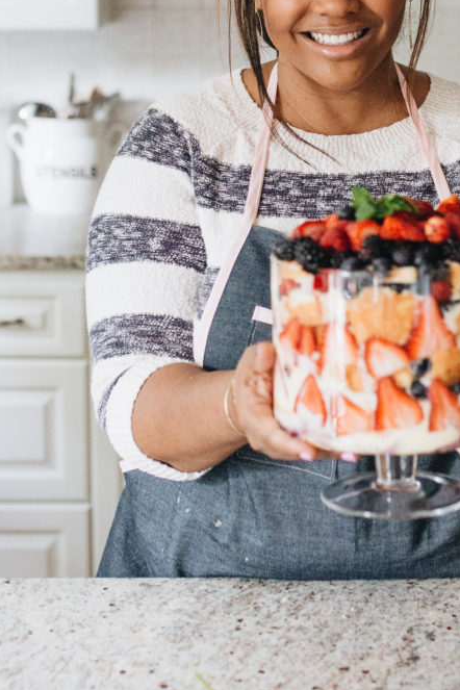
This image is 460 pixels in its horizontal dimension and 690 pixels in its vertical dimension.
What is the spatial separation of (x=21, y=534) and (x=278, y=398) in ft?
5.45

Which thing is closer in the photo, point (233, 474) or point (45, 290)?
point (233, 474)

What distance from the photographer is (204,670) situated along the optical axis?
109cm

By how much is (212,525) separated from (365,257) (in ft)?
1.84

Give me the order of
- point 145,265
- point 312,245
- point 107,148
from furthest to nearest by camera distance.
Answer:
point 107,148 > point 145,265 > point 312,245

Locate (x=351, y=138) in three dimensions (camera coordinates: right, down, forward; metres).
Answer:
(0.13, -0.22, 1.41)

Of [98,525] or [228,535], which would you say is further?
[98,525]

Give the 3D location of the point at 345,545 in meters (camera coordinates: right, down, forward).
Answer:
(0.11, 0.20, 1.35)

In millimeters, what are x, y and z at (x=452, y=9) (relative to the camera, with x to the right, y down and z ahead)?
(495, -746, 2931)

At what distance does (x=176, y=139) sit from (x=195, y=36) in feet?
5.43

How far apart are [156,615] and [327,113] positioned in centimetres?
56

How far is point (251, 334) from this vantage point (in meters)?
1.40

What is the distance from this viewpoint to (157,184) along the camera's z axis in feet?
4.45

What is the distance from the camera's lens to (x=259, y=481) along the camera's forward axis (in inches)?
54.1

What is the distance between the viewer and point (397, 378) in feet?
2.99

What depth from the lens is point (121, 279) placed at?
4.31ft

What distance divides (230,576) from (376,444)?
1.57 ft

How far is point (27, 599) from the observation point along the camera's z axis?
4.01ft

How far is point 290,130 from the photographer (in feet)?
4.63

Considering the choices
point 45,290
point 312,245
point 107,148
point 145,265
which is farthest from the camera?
point 107,148

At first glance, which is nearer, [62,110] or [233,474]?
[233,474]

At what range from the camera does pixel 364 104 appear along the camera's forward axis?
1.42 metres

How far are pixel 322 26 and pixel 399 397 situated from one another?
0.49m
